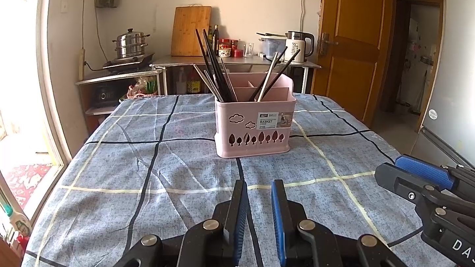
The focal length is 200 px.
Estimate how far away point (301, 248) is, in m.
0.067
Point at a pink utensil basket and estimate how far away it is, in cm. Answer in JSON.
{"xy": [247, 127], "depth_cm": 36.7}
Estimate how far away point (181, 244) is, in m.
0.066
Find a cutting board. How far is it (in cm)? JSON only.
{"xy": [189, 19], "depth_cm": 141.1}
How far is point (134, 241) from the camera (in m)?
0.192
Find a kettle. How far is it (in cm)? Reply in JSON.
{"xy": [295, 41], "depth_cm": 130.1}
